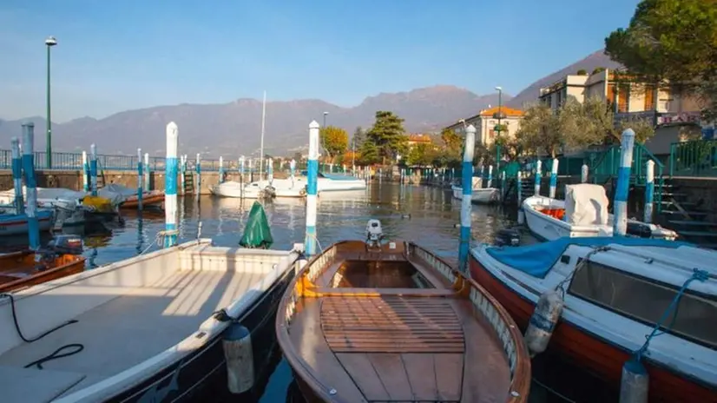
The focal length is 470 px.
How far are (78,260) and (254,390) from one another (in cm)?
574

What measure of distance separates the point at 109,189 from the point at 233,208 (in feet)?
26.4

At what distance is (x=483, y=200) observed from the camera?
38875mm

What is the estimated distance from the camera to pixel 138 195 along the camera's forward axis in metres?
29.8

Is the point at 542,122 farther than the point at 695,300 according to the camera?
Yes

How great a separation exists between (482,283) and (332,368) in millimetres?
6117

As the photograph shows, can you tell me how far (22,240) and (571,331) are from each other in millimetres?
19544

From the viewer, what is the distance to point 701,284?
536 cm

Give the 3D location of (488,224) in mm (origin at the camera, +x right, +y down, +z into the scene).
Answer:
(7374, 1307, 26562)

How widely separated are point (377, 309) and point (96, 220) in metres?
21.0

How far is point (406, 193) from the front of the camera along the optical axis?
52469 mm

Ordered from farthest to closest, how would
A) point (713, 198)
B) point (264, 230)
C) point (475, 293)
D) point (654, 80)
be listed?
point (654, 80) → point (713, 198) → point (264, 230) → point (475, 293)

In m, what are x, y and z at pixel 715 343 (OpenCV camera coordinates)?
(3.79, 1.51, 4.96)

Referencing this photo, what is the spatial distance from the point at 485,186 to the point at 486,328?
4132cm

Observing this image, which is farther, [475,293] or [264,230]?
[264,230]

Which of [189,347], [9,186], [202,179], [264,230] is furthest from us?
[202,179]

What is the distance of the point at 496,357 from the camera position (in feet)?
16.1

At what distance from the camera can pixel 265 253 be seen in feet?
33.4

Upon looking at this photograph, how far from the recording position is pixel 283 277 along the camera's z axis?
29.7ft

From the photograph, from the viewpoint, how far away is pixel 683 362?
193 inches

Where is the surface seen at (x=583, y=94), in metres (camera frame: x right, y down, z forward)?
(23.57, -11.22, 48.91)

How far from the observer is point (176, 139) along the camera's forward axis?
10570 mm

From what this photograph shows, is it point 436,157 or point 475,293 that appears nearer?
point 475,293
